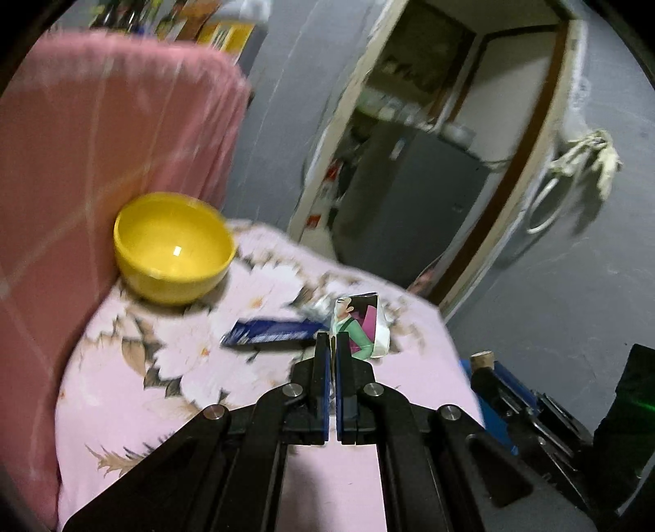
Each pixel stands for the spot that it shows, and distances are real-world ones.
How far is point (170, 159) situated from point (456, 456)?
1.164 ft

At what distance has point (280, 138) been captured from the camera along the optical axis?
22.18 inches

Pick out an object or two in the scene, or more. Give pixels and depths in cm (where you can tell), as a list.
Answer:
- dark blue wrapper (270,332): 23.3 cm
- doorway (430,156): 94.8 cm
- pink draped cloth (102,143)
- folded printed paper wrapper (362,323): 13.5 cm
- yellow bowl (174,248): 27.3 cm

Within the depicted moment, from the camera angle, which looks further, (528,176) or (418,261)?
(418,261)

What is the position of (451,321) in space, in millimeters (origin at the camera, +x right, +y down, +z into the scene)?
(563, 210, 1044)

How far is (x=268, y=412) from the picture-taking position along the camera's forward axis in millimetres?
66

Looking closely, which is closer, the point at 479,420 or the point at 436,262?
the point at 479,420

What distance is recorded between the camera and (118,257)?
0.565ft

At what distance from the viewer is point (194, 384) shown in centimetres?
17.6

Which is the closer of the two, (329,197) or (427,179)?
(427,179)

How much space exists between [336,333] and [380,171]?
1164mm

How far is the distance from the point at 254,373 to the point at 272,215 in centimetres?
55.0

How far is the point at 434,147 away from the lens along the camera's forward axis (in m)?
0.93

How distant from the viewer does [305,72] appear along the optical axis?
1.512ft

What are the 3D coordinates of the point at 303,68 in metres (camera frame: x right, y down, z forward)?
(-0.062, -0.502, 0.455)

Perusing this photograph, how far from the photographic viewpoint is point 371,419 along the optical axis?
0.224 feet

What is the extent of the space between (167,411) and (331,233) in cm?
156.0

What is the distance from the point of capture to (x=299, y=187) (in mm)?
652
